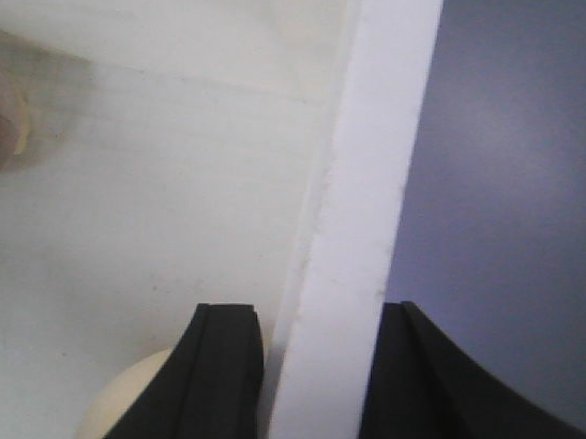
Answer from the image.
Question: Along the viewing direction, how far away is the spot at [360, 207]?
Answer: About 8.6 centimetres

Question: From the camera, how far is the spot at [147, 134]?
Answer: About 33.2 centimetres

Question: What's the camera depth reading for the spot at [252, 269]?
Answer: About 32.2 centimetres

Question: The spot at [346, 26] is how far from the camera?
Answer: About 9.1 centimetres

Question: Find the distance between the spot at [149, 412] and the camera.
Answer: About 8.0 centimetres

